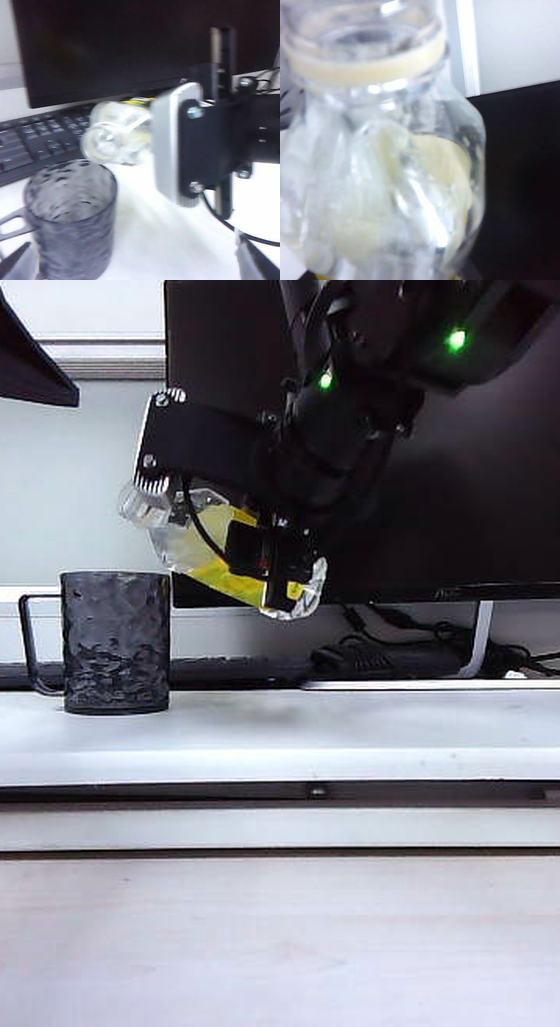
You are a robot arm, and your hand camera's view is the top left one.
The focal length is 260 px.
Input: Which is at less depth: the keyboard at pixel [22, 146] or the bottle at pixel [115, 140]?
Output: the bottle
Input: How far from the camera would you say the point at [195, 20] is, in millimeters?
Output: 421 mm
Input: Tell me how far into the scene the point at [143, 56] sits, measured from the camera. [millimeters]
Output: 413 mm
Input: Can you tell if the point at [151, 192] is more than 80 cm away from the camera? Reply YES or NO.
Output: NO
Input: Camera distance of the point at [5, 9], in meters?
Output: 0.383 m
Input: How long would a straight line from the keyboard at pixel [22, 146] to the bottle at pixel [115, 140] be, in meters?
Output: 0.235 m
